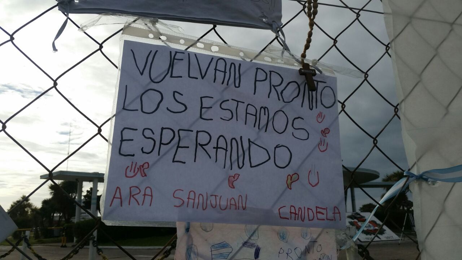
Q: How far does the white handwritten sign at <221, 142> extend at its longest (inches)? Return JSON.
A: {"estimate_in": 11.6}
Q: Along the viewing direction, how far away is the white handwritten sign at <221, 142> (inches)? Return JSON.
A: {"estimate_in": 22.1}
